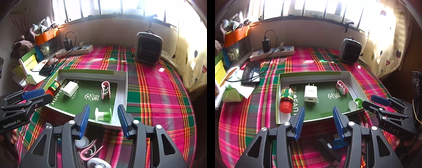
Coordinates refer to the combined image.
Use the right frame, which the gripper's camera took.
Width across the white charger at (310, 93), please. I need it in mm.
Approximately 32 mm.
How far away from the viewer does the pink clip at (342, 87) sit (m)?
That's 0.236 m.
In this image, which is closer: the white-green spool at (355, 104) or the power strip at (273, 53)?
Should be the white-green spool.
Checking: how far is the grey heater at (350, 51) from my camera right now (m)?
I'd say 0.352 m.
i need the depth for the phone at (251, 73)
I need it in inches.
It's roughly 8.3 in from the lens.
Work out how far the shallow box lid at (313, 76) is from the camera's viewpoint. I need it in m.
Close to 0.248 m.
